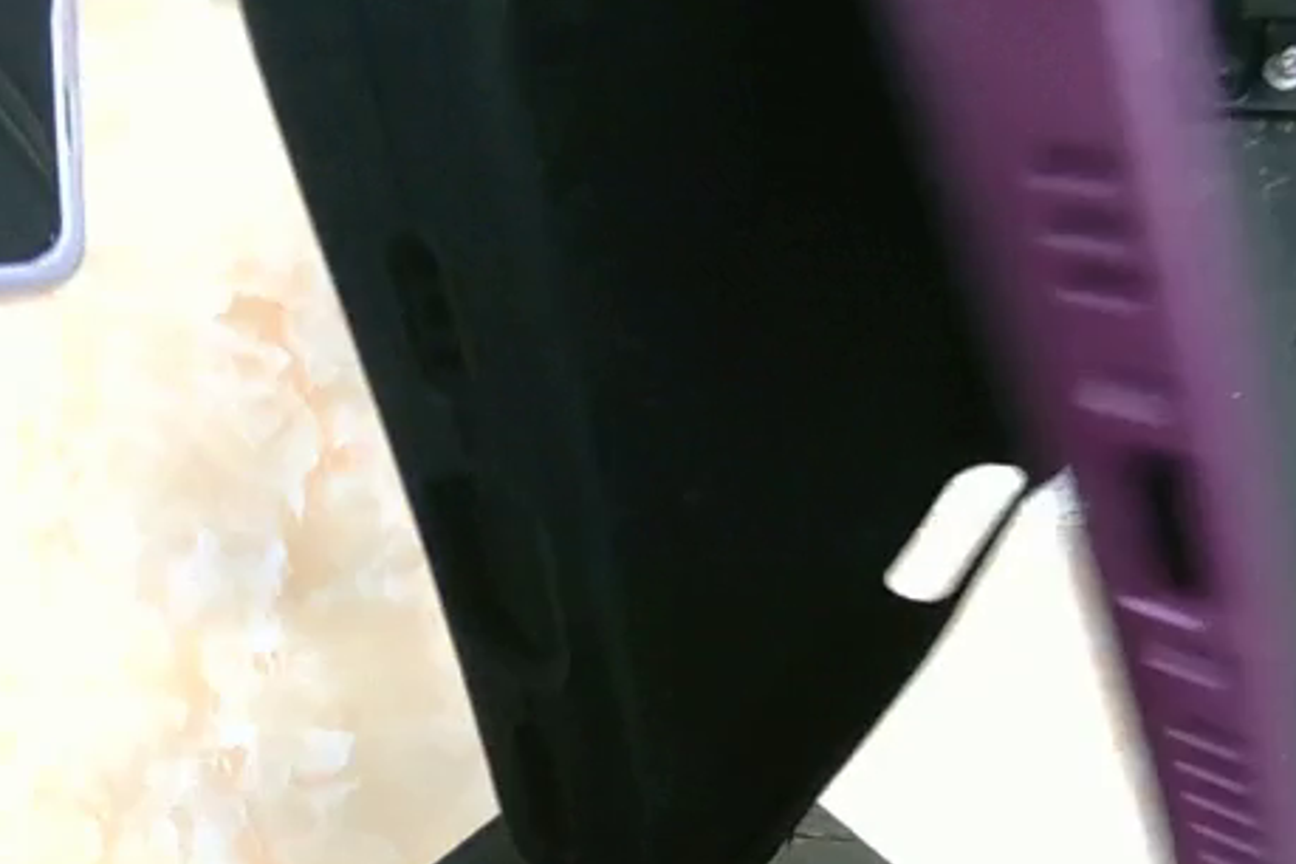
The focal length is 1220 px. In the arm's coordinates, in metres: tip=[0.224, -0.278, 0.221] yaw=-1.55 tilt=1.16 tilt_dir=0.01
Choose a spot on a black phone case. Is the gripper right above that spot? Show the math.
Black phone case: at (577, 88)
Spot straight below the gripper: (669, 720)
Error right in the picture ≈ -0.006 m
Error up in the picture ≈ 0.009 m
Picture right, in the arm's axes = (cos(yaw), sin(yaw)) = (cos(-1.55), sin(-1.55)) = (0.021, -1.000)
Picture up, in the arm's axes = (-sin(yaw), cos(yaw)) = (1.000, 0.021)
Move = error right · picture right + error up · picture up = -0.006 · (0.021, -1.000) + 0.009 · (1.000, 0.021) = (0.009, 0.006) m
New position = tip + move = (0.224, -0.278) + (0.009, 0.006) = (0.233, -0.272) m
Length of the move = √(0.009² + 0.006²) = 0.011 m
Lined up (within 0.02 m)? 0.011 < 0.02, so yes
